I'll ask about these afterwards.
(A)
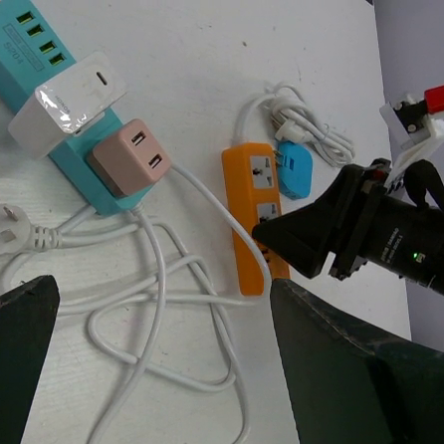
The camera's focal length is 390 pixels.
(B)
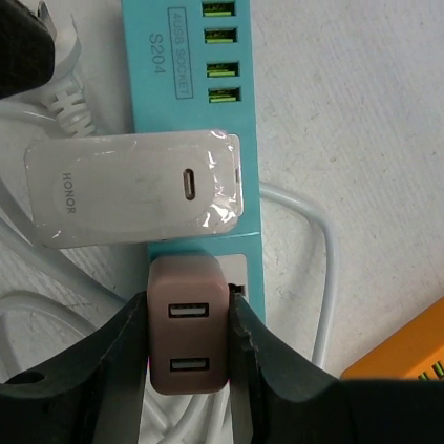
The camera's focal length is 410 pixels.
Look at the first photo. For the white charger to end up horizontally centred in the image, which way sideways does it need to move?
right
